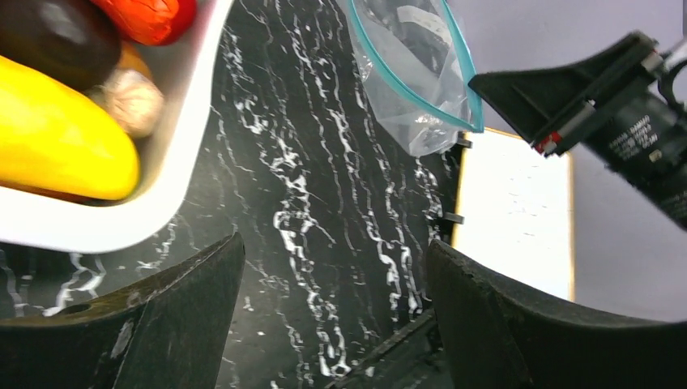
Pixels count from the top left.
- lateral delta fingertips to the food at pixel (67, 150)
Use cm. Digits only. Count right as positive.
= -13.7
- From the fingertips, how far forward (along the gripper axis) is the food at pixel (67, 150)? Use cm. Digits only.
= 5.0
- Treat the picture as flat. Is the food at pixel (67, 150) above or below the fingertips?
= above
